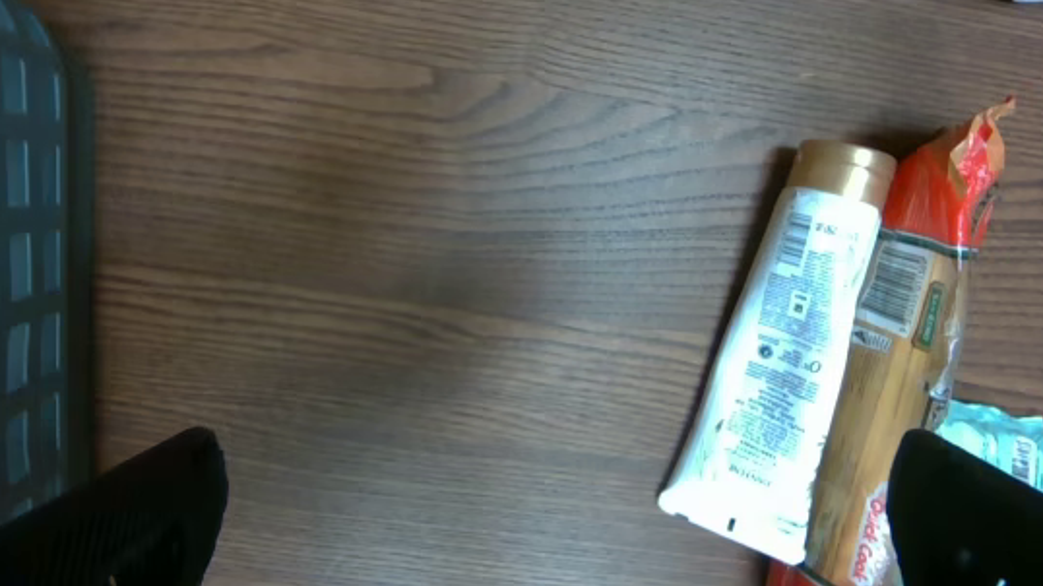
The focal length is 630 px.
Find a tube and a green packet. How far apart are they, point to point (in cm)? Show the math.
Tube: pixel (735, 489), depth ≈ 32.9 cm
Green packet: pixel (1003, 437), depth ≈ 34.9 cm
Difference in the image plane ≈ 15.8 cm
Depth difference = 34.9 − 32.9 = 2.0 cm
Straight-line distance = √(difference in the image plane² + depth difference²) = √(15.8² + 2.0²) = 15.9 cm
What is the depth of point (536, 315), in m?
0.34
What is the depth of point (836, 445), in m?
0.31
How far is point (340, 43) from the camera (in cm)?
32.2
